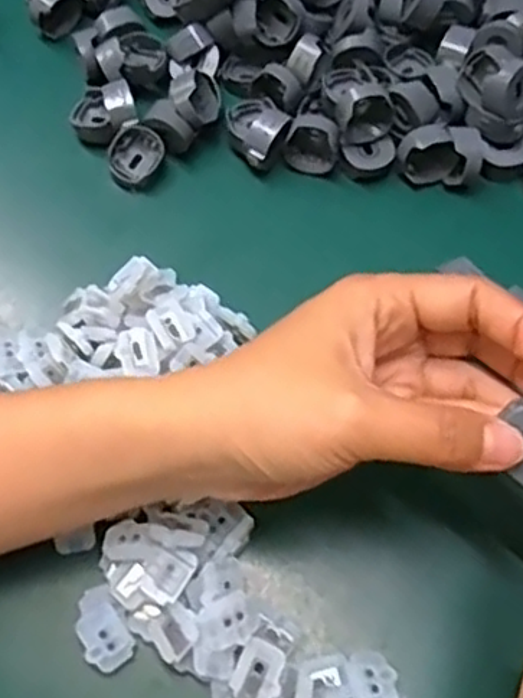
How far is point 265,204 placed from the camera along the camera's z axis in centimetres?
40.3

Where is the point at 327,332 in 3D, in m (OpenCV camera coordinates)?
(0.021, -0.007, 0.272)

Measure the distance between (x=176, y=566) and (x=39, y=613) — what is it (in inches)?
2.28

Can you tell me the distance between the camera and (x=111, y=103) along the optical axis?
392 mm

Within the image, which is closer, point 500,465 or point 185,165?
point 500,465

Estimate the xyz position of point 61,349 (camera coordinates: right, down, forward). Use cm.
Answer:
(-8.8, -0.1, 35.2)

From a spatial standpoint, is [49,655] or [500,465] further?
[49,655]

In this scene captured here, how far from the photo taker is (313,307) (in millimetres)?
281

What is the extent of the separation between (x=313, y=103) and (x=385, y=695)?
0.27 meters

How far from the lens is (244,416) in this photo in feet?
0.86

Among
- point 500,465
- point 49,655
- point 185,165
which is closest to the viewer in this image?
point 500,465

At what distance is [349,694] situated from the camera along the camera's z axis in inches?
12.24

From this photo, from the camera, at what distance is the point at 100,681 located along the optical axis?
0.32 m

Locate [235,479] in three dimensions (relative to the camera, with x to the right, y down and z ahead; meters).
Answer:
(-0.009, 0.042, 0.278)

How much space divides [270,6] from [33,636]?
31.0 cm

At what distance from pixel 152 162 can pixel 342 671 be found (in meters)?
0.24

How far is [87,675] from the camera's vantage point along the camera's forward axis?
1.052ft

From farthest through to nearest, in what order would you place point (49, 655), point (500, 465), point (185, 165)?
point (185, 165), point (49, 655), point (500, 465)

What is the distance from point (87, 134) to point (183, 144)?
50mm

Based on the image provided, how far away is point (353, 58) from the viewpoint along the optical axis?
0.41 meters

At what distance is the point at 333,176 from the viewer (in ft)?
1.31

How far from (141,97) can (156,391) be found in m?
0.20
